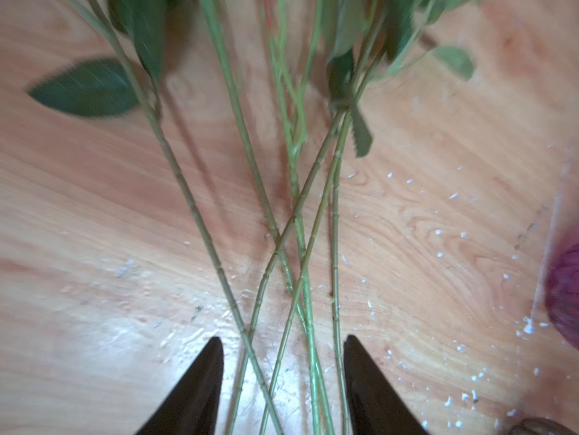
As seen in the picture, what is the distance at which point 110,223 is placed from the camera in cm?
13.7

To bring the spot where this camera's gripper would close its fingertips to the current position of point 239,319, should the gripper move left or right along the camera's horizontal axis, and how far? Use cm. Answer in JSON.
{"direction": "left", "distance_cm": 3.0}

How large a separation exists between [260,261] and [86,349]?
11.0 centimetres

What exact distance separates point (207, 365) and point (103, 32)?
0.168m

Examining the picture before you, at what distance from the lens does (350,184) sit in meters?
0.182

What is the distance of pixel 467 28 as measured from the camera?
209mm

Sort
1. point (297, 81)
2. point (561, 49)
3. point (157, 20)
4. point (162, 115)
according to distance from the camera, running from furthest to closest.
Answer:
point (561, 49)
point (297, 81)
point (162, 115)
point (157, 20)

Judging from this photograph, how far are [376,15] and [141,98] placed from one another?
0.158 metres

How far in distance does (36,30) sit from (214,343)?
0.584 feet

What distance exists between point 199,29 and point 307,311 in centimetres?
18.8

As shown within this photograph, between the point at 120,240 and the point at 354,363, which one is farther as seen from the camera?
the point at 120,240

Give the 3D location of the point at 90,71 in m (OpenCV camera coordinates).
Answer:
(-0.110, -0.075, 0.127)

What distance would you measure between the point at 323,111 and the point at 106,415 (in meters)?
0.226

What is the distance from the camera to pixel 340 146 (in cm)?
17.9

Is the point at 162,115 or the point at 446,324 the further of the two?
the point at 446,324

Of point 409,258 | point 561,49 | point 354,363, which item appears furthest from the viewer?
point 561,49

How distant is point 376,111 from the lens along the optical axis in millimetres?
186

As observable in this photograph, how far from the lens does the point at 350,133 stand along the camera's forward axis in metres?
0.181

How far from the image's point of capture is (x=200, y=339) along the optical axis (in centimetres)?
15.6

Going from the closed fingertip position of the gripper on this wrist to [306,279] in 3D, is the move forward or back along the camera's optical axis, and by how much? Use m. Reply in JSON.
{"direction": "forward", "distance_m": 0.077}

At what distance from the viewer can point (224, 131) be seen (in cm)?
15.4

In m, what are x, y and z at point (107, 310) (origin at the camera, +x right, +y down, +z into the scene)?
(-0.107, 0.050, 0.139)

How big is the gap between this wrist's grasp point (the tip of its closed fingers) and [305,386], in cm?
10.6

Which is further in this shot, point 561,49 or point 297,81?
point 561,49

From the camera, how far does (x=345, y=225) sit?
0.183m

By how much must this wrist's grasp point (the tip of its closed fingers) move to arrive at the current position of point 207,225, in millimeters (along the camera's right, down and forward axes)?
(-49, -43, 57)

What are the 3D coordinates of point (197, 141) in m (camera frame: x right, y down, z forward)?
(-0.058, -0.045, 0.149)
